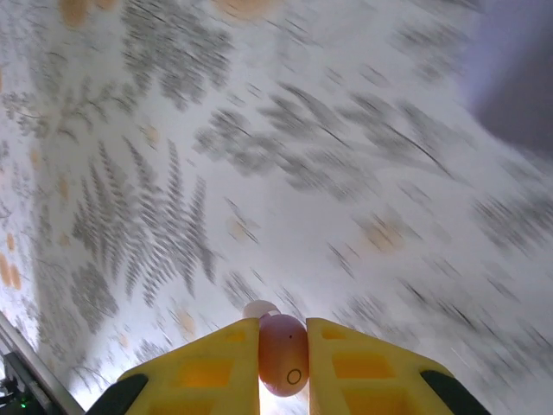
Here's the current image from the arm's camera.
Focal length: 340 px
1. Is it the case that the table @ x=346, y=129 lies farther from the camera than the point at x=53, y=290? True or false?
false
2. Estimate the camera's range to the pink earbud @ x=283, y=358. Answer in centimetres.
Approximately 8.5 centimetres.
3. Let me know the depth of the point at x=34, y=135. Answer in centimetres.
I'd estimate 27.5 centimetres.
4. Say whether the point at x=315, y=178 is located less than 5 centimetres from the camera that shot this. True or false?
false
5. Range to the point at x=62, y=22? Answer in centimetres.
That's 22.0 centimetres.
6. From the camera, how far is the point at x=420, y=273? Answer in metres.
Depth: 0.102 metres.
